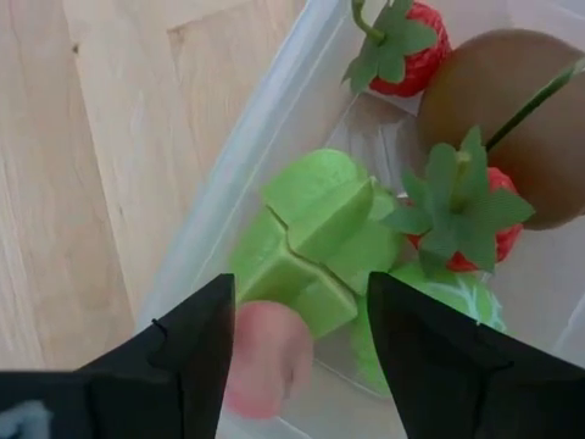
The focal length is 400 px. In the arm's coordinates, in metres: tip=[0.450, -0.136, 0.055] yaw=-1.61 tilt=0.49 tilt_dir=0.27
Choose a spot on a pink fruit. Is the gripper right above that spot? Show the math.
Pink fruit: pixel (273, 339)
Going straight down, the gripper lands at: (303, 286)
Offset right in the image ≈ -0.008 m
Offset up in the image ≈ -0.014 m
Image right, in the arm's axes = (cos(yaw), sin(yaw)) = (cos(-1.61), sin(-1.61)) = (-0.039, -0.999)
Image up, in the arm's axes = (-sin(yaw), cos(yaw)) = (0.999, -0.039)
Move = offset right * image right + offset up * image up = -0.008 * (-0.039, -0.999) + (-0.014) * (0.999, -0.039) = (-0.014, 0.009) m
Goal = tip + move = (0.450, -0.136) + (-0.014, 0.009) = (0.436, -0.127) m
Distance to move = sqrt((-0.014)^2 + 0.009^2) = 0.017 m
Lined up (within 0.02 m)? 0.017 < 0.02, so yes
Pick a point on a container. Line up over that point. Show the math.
Container: pixel (570, 284)
Going straight down, the gripper lands at: (303, 286)
Offset right in the image ≈ 0.100 m
Offset up in the image ≈ -0.001 m
Image right, in the arm's axes = (cos(yaw), sin(yaw)) = (cos(-1.61), sin(-1.61)) = (-0.039, -0.999)
Image up, in the arm's axes = (-sin(yaw), cos(yaw)) = (0.999, -0.039)
Move = offset right * image right + offset up * image up = 0.100 * (-0.039, -0.999) + (-0.001) * (0.999, -0.039) = (-0.005, -0.100) m
Goal = tip + move = (0.450, -0.136) + (-0.005, -0.100) = (0.445, -0.236) m
Distance to move = sqrt((-0.005)^2 + (-0.100)^2) = 0.100 m
Lined up to begin with (within 0.02 m)? 0.100 >= 0.02, so no
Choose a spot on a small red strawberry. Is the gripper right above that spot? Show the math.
Small red strawberry: pixel (405, 49)
Going straight down, the gripper lands at: (303, 286)
Offset right in the image ≈ 0.034 m
Offset up in the image ≈ 0.078 m
Image right, in the arm's axes = (cos(yaw), sin(yaw)) = (cos(-1.61), sin(-1.61)) = (-0.039, -0.999)
Image up, in the arm's axes = (-sin(yaw), cos(yaw)) = (0.999, -0.039)
Move = offset right * image right + offset up * image up = 0.034 * (-0.039, -0.999) + 0.078 * (0.999, -0.039) = (0.077, -0.037) m
Goal = tip + move = (0.450, -0.136) + (0.077, -0.037) = (0.527, -0.173) m
Distance to move = sqrt(0.077^2 + (-0.037)^2) = 0.085 m
Lined up (within 0.02 m)? 0.085 >= 0.02, so no
